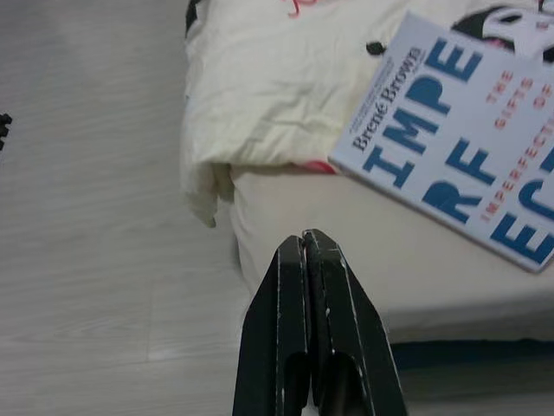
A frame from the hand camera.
(1) the depth at pixel (334, 132) in centimeters?
Solution: 34.8 cm
(2) Measure the straight-line distance from pixel (342, 143) to the book near (458, 146). I need it in centimeters.
Solution: 9.9 cm
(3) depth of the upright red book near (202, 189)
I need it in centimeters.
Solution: I don't see an upright red book.
